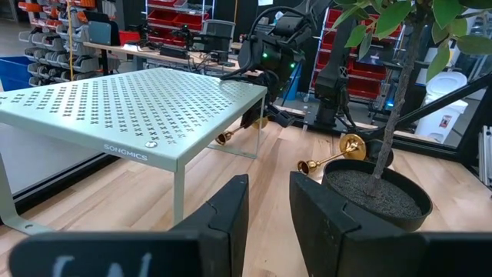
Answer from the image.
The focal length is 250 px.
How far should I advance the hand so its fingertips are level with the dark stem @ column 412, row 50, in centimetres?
15.7 cm

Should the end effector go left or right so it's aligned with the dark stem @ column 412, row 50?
Right

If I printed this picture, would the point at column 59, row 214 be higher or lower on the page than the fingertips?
Lower

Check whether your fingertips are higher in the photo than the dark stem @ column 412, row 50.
No

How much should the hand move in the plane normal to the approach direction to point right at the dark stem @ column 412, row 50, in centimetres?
14.8 cm right and 5.6 cm up

